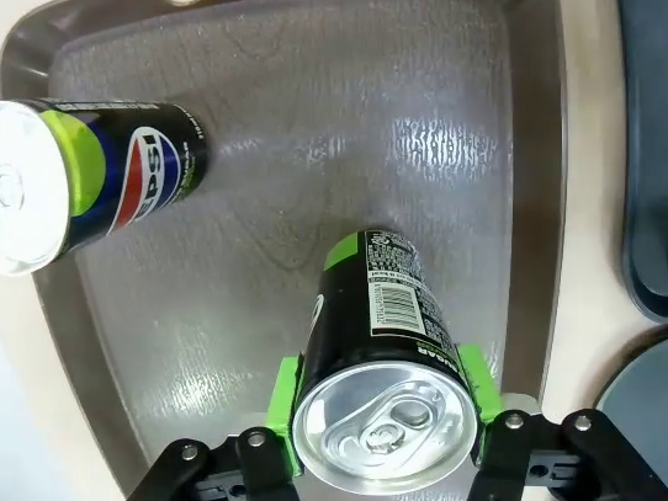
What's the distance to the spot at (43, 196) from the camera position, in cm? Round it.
In this image, the depth of the spot at (43, 196) is roughly 10 centimeters.
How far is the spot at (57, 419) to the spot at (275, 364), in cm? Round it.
Measured point to point, the spot at (57, 419) and the spot at (275, 364) are 21 centimeters apart.
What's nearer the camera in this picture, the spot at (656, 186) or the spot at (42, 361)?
Comparing the spot at (656, 186) with the spot at (42, 361), the nearer to the camera is the spot at (656, 186).
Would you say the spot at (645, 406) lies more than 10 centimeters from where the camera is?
yes
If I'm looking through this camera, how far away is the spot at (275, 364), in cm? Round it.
The range from the camera to the spot at (275, 364) is 25 centimeters.
